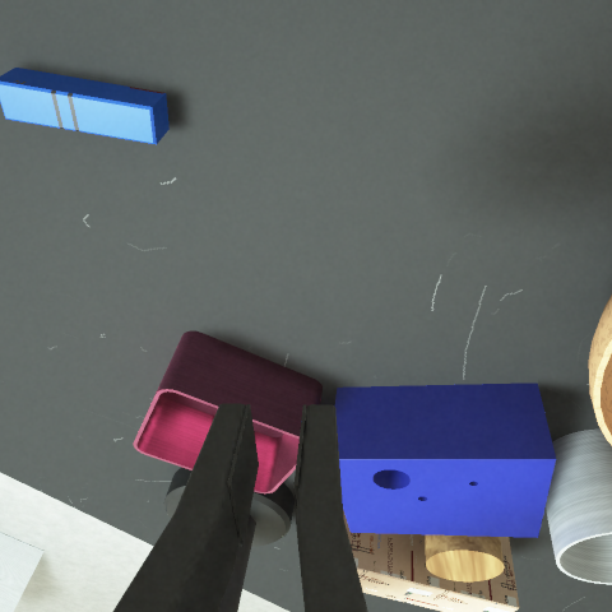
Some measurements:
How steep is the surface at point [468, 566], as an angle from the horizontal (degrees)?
0°
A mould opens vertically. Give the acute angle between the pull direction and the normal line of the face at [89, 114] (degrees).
0°
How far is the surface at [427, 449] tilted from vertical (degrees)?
0°
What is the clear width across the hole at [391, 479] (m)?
0.019 m
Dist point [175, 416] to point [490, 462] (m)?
0.174 m
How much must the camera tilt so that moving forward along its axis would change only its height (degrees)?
43°
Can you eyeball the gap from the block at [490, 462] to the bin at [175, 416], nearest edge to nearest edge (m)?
0.008 m
